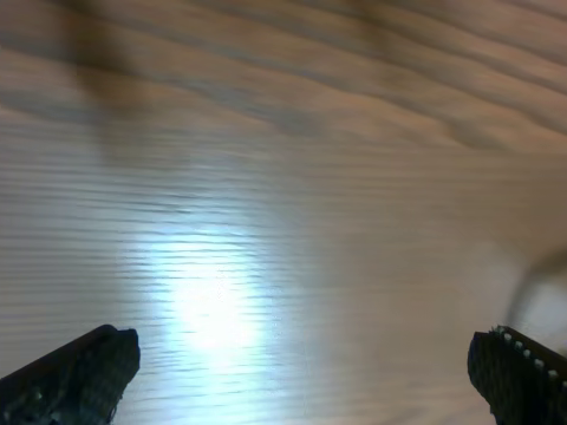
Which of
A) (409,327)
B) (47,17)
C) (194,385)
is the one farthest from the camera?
(409,327)

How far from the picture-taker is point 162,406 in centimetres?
20.1

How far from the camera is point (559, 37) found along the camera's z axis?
168mm

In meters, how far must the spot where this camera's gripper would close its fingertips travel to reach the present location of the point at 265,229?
0.083

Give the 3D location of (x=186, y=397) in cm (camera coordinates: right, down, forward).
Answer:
(-5.1, 9.6, 20.2)

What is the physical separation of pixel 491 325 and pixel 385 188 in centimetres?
13.5

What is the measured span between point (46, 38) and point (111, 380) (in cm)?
10.8

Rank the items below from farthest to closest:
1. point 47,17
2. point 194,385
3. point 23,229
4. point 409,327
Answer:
point 409,327, point 194,385, point 23,229, point 47,17

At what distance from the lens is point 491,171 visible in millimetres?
189

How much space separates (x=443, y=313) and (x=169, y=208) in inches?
6.60

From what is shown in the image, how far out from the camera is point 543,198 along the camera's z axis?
206 millimetres

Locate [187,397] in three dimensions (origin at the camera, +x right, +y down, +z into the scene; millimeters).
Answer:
(-50, 96, 202)

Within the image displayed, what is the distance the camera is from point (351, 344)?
8.46 inches

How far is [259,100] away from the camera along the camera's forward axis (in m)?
0.150

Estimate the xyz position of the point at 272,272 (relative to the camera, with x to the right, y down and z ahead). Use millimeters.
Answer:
(-5, 28, 183)

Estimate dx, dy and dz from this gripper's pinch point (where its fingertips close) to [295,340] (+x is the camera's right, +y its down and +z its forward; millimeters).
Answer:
(2, 34, 109)

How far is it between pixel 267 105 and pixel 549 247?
194mm

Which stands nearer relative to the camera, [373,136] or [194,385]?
[373,136]

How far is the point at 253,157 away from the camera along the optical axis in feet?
0.520

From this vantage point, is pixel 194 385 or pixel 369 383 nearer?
pixel 194 385

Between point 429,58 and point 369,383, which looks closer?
point 429,58

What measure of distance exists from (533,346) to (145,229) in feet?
0.455

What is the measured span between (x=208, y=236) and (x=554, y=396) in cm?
13.2

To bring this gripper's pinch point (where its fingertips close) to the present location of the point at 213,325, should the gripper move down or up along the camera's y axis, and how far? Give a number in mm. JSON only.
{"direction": "down", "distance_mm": 21}

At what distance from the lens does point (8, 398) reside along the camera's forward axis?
6.5 cm

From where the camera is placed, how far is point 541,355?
7.4 cm

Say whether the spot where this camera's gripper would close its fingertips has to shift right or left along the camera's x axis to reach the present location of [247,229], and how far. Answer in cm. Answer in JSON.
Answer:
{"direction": "left", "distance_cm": 2.0}
